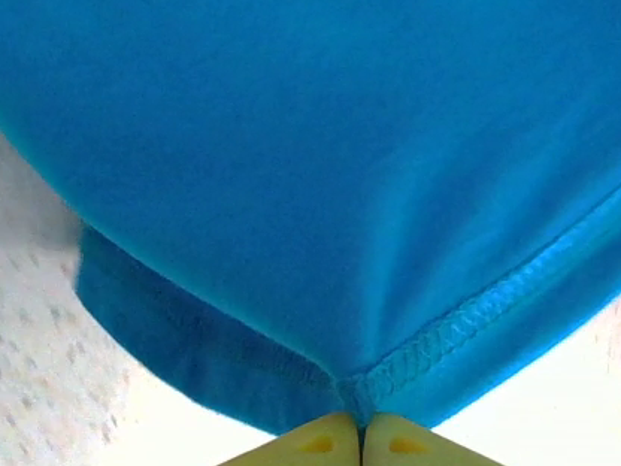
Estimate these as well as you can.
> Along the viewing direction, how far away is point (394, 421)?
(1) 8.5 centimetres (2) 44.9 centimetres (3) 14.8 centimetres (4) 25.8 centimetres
1
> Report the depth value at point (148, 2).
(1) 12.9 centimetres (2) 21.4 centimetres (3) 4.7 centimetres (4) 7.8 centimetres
2
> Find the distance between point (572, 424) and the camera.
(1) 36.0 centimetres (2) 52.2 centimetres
1
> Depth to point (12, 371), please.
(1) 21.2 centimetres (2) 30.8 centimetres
1
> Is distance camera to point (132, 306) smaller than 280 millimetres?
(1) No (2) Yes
2
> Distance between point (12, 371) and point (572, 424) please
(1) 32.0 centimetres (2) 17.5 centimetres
1
